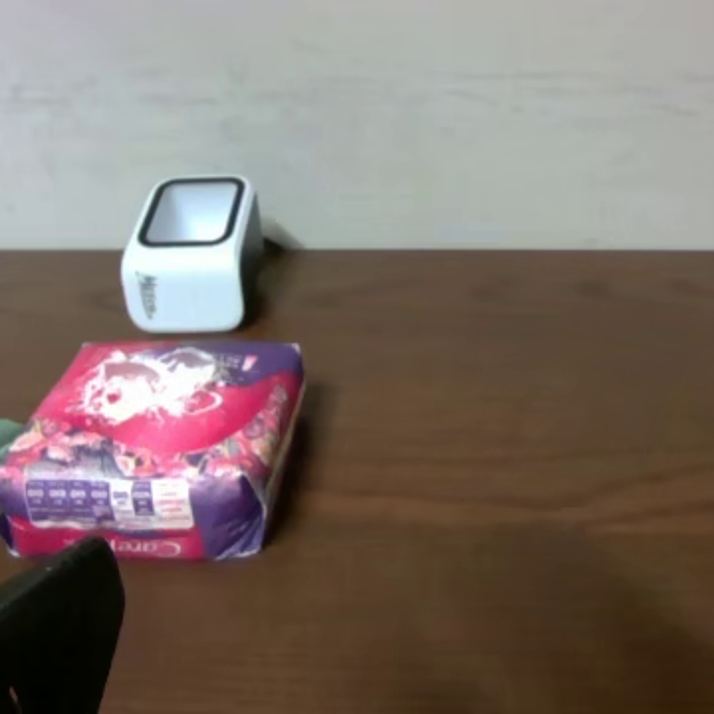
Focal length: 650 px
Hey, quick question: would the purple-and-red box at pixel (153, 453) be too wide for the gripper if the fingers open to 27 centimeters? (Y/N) N
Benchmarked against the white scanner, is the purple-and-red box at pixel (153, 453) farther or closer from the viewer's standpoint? closer
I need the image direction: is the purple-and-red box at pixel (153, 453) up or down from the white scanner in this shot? down
